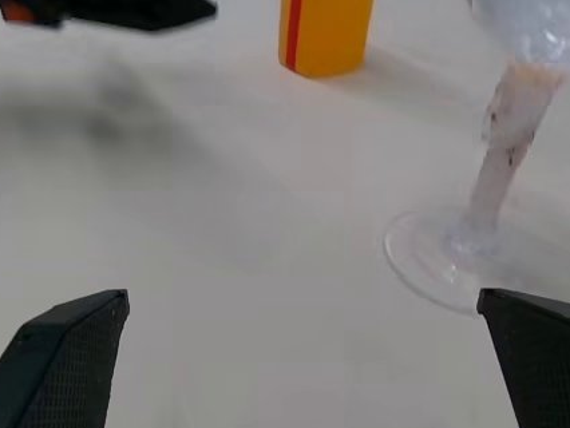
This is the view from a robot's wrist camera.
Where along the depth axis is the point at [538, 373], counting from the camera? 85 millimetres
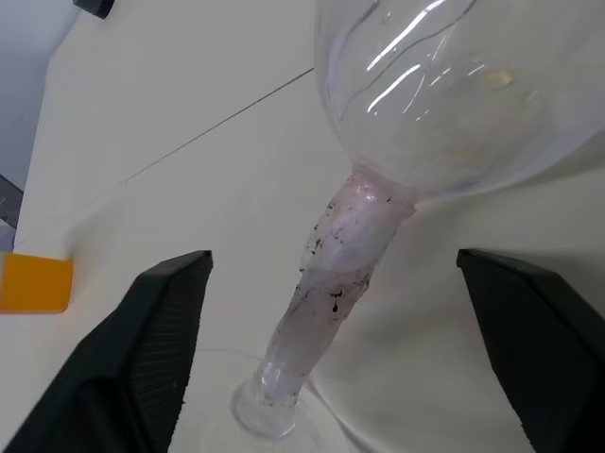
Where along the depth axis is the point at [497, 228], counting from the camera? 96 millimetres
